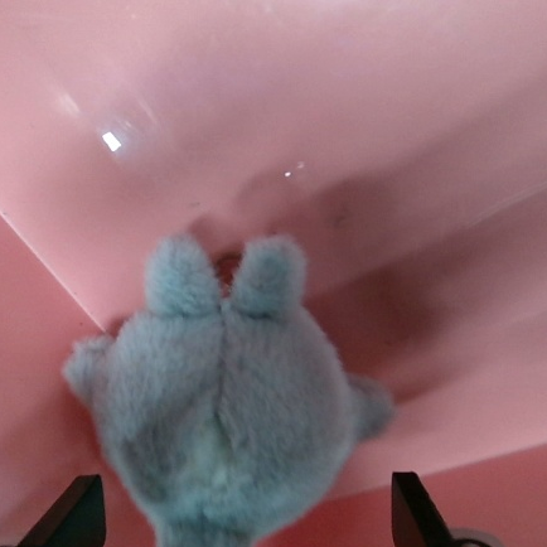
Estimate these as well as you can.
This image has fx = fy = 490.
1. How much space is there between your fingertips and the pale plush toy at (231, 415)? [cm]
About 3.6 centimeters.
